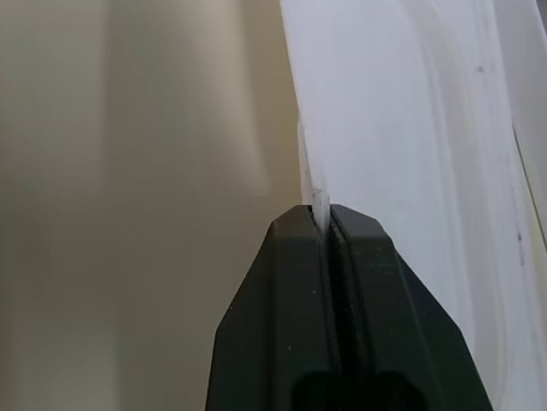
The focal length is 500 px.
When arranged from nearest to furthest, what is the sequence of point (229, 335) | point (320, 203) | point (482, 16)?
point (229, 335), point (320, 203), point (482, 16)

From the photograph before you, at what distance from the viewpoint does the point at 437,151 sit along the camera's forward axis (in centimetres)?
14.9

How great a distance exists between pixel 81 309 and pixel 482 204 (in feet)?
0.40

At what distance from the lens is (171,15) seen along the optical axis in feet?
0.44

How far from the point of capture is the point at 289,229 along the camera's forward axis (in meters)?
0.08

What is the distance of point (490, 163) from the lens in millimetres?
165

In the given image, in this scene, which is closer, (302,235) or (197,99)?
(302,235)

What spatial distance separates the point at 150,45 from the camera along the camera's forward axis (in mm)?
129

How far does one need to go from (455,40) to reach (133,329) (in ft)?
0.45

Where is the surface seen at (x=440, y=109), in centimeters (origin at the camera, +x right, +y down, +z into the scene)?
(5.3, -3.0, 15.4)

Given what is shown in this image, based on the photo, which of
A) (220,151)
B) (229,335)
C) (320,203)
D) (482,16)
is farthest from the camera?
(482,16)

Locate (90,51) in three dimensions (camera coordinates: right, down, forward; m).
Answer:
(-0.045, -0.038, 0.120)

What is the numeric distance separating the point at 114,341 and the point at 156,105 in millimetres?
58

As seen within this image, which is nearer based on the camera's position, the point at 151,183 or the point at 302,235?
the point at 302,235

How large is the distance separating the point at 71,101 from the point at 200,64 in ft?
0.12

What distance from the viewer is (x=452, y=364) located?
63 mm

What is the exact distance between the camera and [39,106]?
0.11 meters

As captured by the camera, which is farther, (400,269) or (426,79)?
(426,79)

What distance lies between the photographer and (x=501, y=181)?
16.8 centimetres

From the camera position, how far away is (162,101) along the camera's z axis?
127mm

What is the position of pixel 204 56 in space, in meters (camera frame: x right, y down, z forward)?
(-0.020, -0.042, 0.137)

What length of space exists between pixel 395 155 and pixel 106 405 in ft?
0.31

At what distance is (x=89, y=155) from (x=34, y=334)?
4.0 cm
